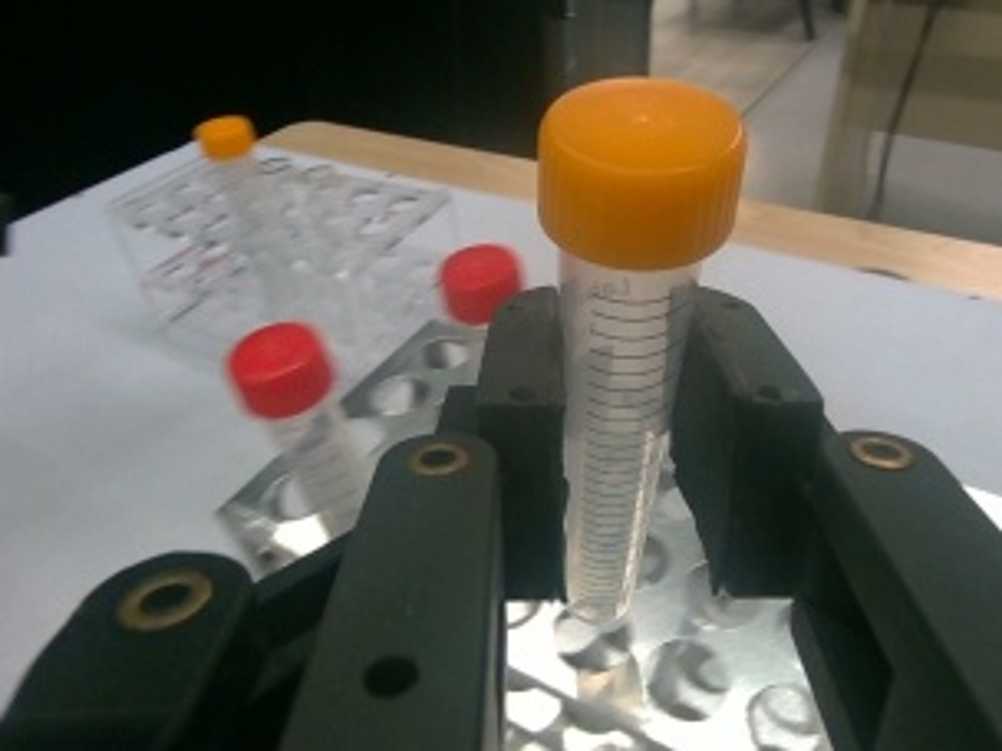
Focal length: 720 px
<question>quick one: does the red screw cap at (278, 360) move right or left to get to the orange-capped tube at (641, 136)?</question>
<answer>right</answer>
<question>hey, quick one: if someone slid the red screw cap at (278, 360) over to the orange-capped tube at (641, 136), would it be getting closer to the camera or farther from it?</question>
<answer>closer</answer>
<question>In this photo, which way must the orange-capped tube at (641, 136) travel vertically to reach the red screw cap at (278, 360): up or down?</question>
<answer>down</answer>
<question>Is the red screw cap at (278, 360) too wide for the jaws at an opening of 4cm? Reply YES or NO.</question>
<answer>NO</answer>
